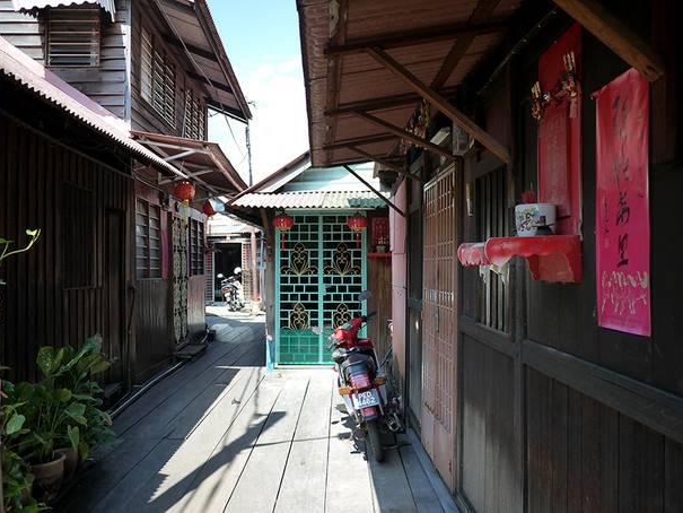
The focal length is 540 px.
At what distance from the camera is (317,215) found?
907 centimetres

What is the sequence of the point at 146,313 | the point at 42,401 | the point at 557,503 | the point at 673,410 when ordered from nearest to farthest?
the point at 673,410
the point at 557,503
the point at 42,401
the point at 146,313

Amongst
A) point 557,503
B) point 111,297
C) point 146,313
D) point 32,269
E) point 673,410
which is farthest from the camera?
point 146,313

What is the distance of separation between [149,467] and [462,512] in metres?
2.75

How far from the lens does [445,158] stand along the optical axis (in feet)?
13.5

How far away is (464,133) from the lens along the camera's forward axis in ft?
11.4

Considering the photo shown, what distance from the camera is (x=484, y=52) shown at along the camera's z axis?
294cm

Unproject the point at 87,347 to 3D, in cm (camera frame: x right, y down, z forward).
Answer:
(-208, 74, 443)

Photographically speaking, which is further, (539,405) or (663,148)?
(539,405)

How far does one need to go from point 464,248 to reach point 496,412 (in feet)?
3.64

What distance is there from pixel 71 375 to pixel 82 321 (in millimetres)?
1986

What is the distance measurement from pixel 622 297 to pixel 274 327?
781 cm

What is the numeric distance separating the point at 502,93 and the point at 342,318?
6479 millimetres

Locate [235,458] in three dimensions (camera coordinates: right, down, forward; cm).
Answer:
(-97, 185, 495)

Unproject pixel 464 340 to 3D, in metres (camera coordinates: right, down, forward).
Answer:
(0.83, 0.56, 3.57)

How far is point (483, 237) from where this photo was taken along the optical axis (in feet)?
10.3

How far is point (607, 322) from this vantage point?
64.3 inches

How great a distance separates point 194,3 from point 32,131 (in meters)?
4.89

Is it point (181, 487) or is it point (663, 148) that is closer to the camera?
point (663, 148)

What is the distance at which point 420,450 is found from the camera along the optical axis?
5035mm

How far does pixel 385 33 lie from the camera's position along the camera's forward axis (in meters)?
2.55

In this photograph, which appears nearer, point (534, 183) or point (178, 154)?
point (534, 183)

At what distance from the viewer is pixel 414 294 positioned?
18.5 feet
